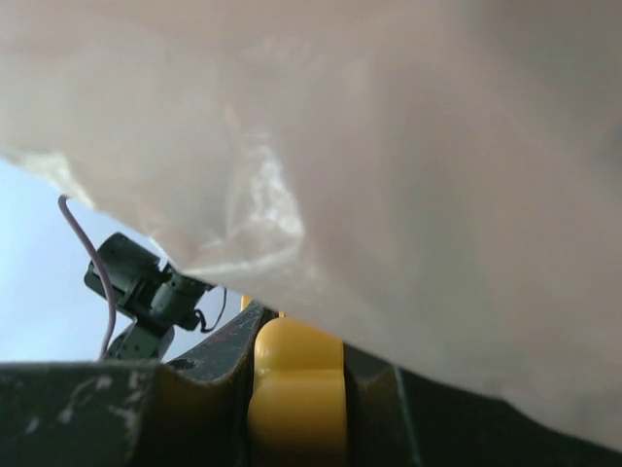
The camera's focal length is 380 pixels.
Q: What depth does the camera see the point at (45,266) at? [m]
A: 0.794 meters.
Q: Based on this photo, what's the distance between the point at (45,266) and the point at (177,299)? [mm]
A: 538 millimeters.
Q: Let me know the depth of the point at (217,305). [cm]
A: 57.0 centimeters.
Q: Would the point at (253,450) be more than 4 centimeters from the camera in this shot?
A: Yes.
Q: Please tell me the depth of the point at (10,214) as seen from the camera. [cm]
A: 79.9 centimeters.
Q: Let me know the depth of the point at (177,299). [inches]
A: 17.3 inches.
